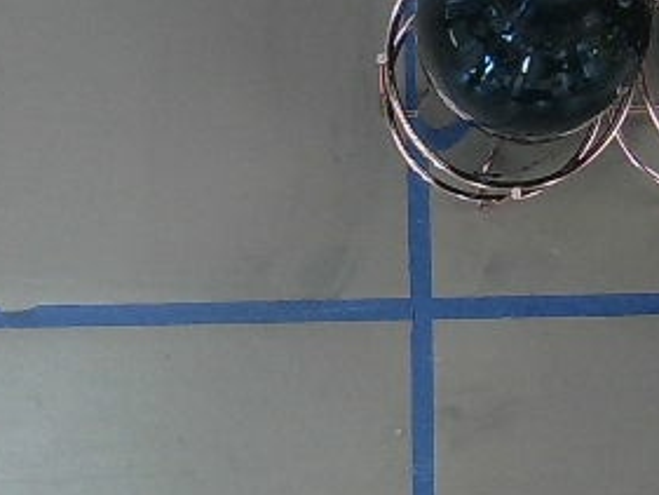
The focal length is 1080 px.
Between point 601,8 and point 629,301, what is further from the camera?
point 629,301

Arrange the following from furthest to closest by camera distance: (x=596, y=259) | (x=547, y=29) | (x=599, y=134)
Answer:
(x=596, y=259) > (x=599, y=134) > (x=547, y=29)

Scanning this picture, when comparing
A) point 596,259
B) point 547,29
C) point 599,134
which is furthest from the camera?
point 596,259

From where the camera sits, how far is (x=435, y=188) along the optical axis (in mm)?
486

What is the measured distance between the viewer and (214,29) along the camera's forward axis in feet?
1.620

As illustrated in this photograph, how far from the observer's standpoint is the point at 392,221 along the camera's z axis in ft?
1.598

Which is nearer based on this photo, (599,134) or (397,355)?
(599,134)

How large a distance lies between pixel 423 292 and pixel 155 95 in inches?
5.80

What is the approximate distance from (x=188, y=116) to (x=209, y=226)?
0.050 metres

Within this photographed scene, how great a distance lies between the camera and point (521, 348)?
1.582ft

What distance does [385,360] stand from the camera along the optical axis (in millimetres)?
486

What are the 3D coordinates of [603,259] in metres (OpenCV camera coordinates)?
(0.123, 0.005, 0.481)

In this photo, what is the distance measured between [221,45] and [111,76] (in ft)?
0.167

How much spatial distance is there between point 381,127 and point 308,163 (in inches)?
1.41

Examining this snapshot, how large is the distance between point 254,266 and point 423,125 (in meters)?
0.098

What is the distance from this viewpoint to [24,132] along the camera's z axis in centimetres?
49.8

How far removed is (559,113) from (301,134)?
18.6cm

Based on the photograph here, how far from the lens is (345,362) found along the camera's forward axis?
487 mm

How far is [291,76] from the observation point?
0.491 m

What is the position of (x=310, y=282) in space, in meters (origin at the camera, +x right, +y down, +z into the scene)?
(-0.008, 0.016, 0.489)

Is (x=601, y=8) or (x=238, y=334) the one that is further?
(x=238, y=334)

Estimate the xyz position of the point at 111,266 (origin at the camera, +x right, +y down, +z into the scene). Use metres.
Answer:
(-0.098, 0.009, 0.495)

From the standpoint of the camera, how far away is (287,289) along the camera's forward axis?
0.489 metres
